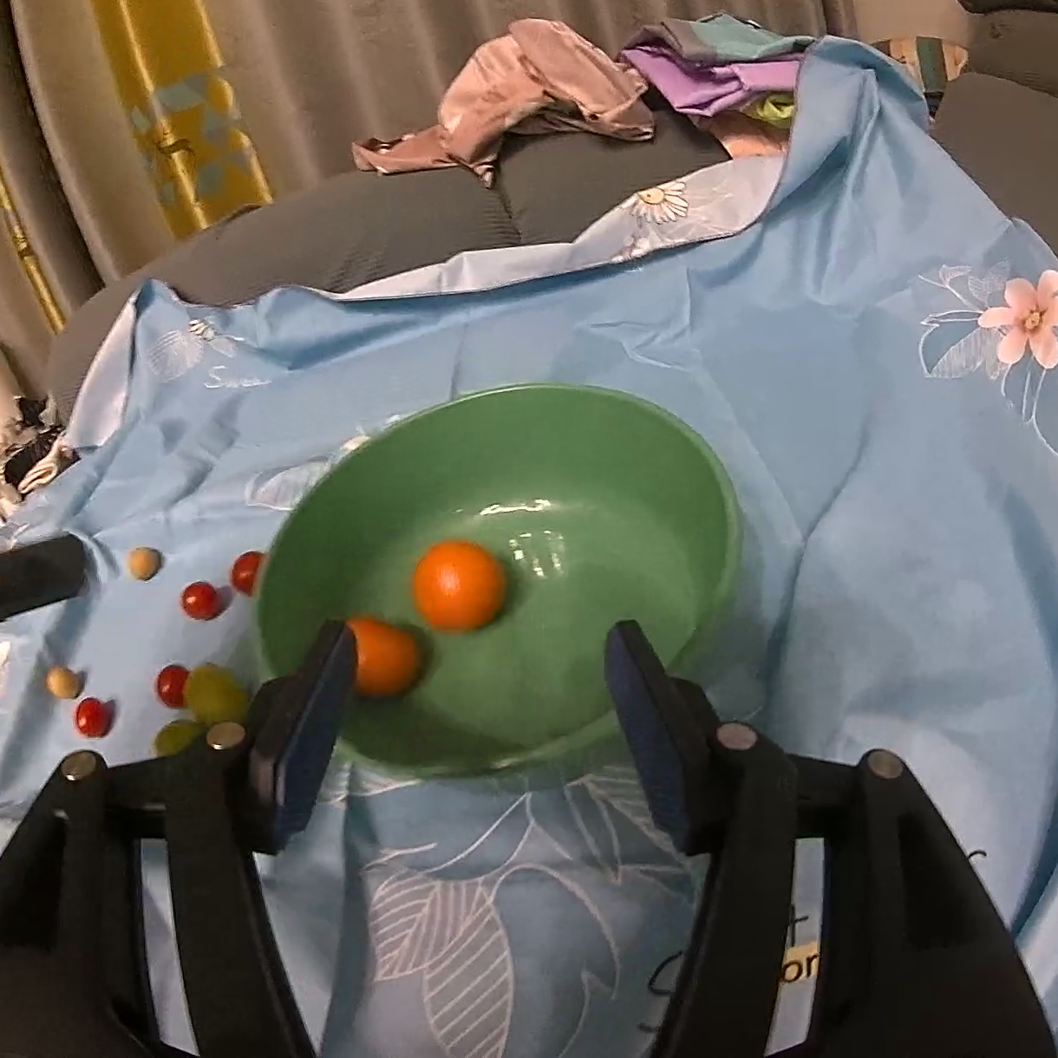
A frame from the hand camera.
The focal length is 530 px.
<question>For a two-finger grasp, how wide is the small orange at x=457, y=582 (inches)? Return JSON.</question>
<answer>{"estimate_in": 1.8}</answer>
